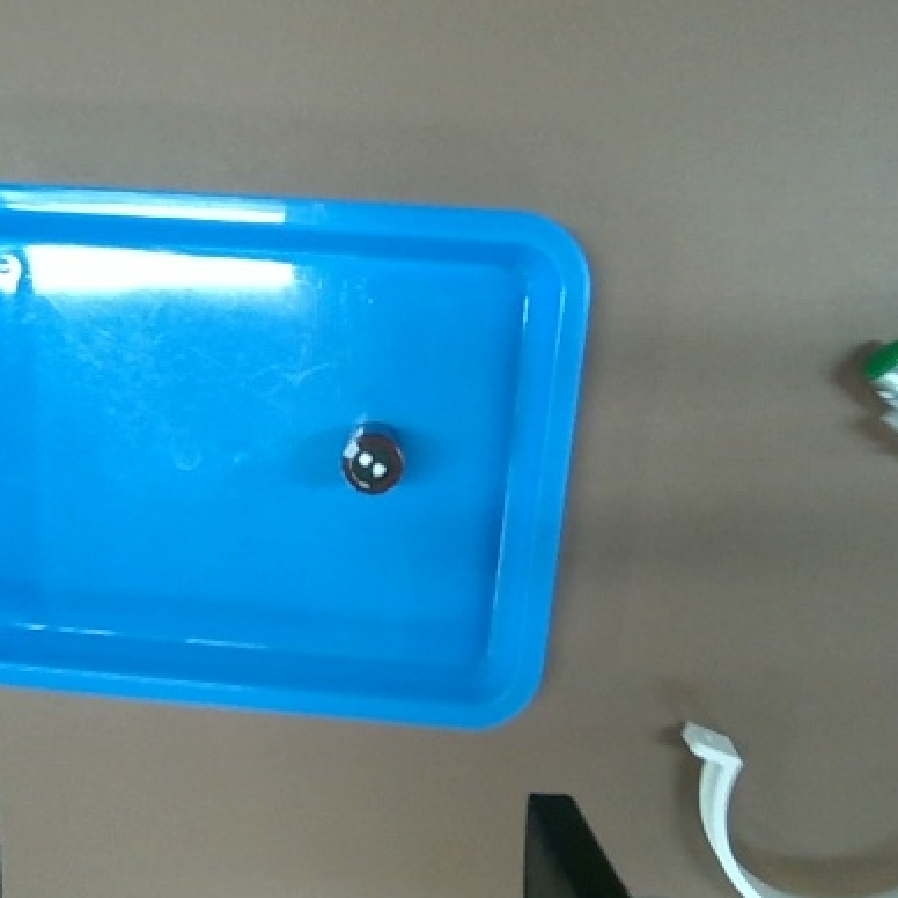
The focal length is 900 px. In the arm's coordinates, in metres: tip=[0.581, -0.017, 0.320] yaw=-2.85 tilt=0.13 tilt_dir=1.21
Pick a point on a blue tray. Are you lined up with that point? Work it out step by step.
Blue tray: pixel (241, 565)
Spot straight below the gripper: (346, 503)
Gap right in the image: about -0.059 m
Gap up in the image: about -0.036 m
Image right, in the arm's axes = (cos(yaw), sin(yaw)) = (cos(-2.85), sin(-2.85)) = (-0.958, -0.287)
Image up, in the arm's axes = (-sin(yaw), cos(yaw)) = (0.287, -0.958)
Move = gap right * image right + gap up * image up = -0.059 * (-0.958, -0.287) + (-0.036) * (0.287, -0.958) = (0.046, 0.051) m
Target = tip + move = (0.581, -0.017) + (0.046, 0.051) = (0.627, 0.034) m
Length of the move = sqrt(0.046^2 + 0.051^2) = 0.069 m
Lined up (within 0.02 m)? 0.069 >= 0.02, so no
